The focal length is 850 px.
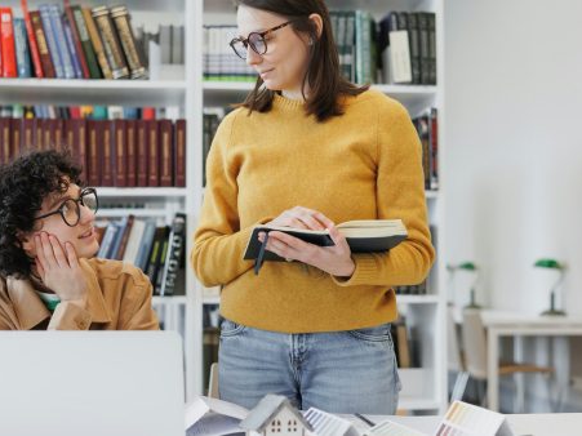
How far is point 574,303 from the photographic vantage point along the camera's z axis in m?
4.76

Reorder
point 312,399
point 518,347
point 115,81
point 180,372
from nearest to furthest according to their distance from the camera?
1. point 180,372
2. point 312,399
3. point 115,81
4. point 518,347

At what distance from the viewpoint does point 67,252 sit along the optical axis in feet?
5.20

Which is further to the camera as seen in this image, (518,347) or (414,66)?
(518,347)

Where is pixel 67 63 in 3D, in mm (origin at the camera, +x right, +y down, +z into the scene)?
(-739, -510, 2797)

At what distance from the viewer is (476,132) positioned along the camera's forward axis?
6253 millimetres

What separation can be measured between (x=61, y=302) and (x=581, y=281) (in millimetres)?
3717

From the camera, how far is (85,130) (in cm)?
281

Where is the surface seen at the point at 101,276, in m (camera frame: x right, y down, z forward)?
(-0.38, 0.12, 1.69)

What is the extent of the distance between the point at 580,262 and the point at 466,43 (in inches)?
93.9

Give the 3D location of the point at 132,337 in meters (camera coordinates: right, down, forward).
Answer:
(-0.17, 0.13, 0.90)

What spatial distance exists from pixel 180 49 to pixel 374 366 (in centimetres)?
168

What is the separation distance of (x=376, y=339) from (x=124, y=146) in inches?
59.7

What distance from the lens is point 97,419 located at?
0.91 meters

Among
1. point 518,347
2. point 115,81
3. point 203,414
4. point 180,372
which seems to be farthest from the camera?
point 518,347

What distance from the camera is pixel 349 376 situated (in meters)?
1.52

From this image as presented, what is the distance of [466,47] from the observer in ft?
21.3

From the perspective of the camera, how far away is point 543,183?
17.0 feet

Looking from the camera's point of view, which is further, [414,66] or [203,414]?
[414,66]

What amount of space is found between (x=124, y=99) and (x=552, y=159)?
295cm

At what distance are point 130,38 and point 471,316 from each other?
279 centimetres

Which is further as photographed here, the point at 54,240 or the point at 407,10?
the point at 407,10

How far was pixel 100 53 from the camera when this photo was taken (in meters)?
2.80
